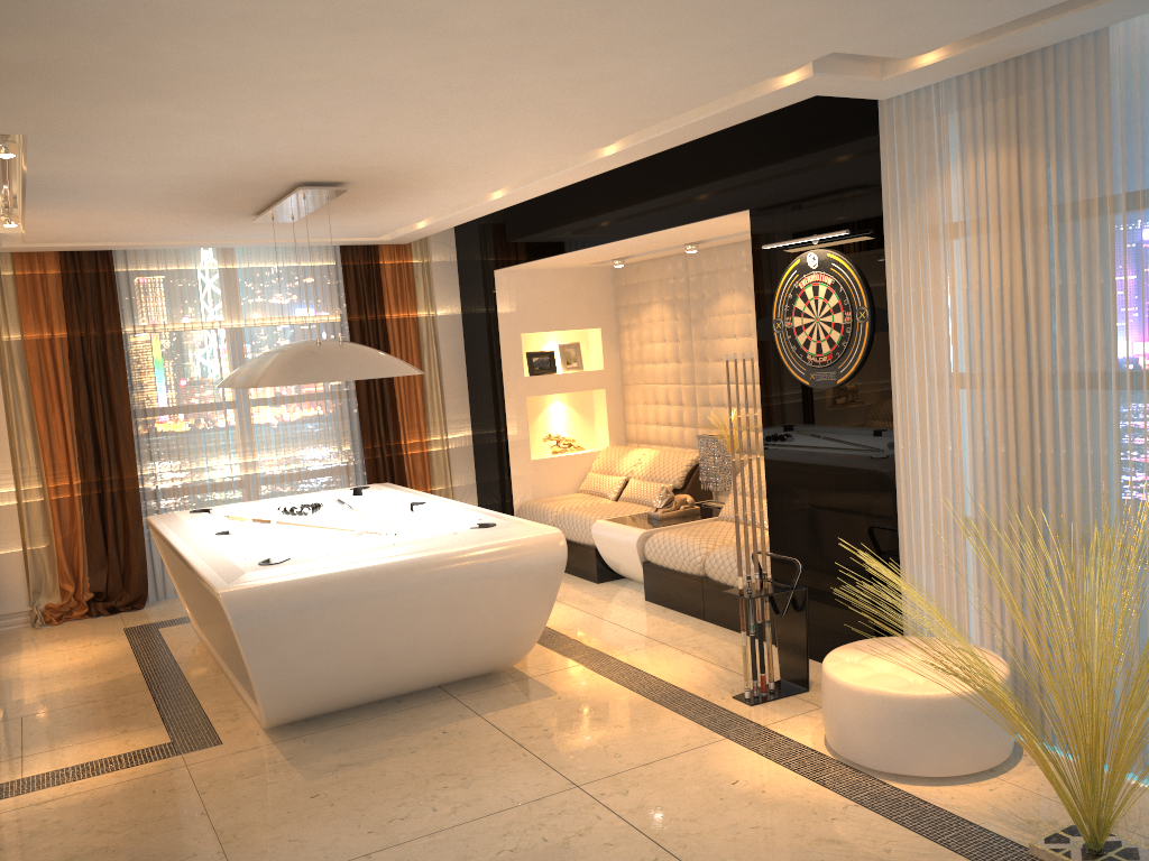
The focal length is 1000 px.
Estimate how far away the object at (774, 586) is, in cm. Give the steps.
Endpoints: (778, 553), (782, 615)
True size ≈ 29.3 cm
Size in pixels = √((782 - 778)² + (615 - 553)²) = 62 px
Distance from the camera = focal length · true size / size in pixels = 1000 · 29.3 / 62 = 472.6 cm
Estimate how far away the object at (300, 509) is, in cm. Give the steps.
Endpoints: (280, 512), (322, 505)
True size ≈ 27.2 cm
Size in pixels = √((322 - 280)² + (512 - 505)²) = 43 px
Distance from the camera = focal length · true size / size in pixels = 1000 · 27.2 / 43 = 632.6 cm
